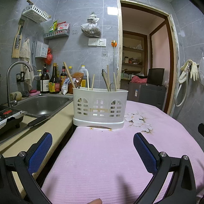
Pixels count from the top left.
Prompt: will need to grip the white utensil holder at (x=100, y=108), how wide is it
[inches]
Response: 6.9 in or so.

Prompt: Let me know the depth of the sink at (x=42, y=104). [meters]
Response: I'd estimate 0.710 m.

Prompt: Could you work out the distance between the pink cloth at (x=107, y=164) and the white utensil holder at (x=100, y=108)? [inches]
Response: Looks like 6.8 in.

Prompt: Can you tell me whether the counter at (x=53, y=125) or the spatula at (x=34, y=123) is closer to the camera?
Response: The spatula is nearer.

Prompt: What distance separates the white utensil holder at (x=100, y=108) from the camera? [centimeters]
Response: Maybe 30.0 cm.

